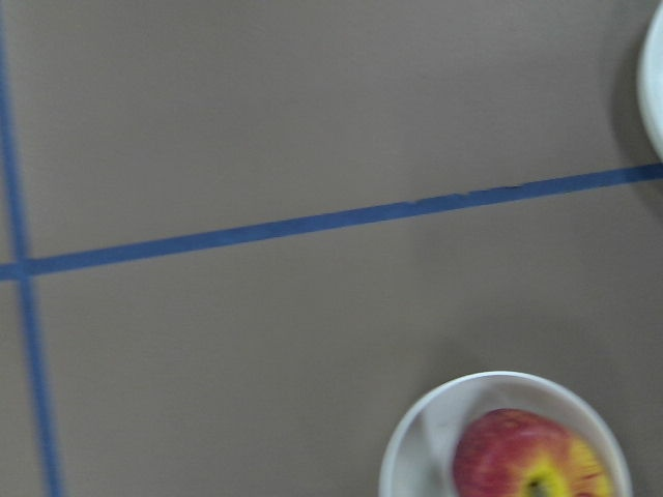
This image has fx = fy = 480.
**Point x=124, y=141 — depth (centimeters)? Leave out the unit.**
29.5

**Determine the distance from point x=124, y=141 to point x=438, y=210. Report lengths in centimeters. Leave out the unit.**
19.7

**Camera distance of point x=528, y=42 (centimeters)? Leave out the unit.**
30.9

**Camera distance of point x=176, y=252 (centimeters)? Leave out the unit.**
28.9

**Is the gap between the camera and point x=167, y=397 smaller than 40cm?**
yep

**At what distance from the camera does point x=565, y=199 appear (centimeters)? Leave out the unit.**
29.8

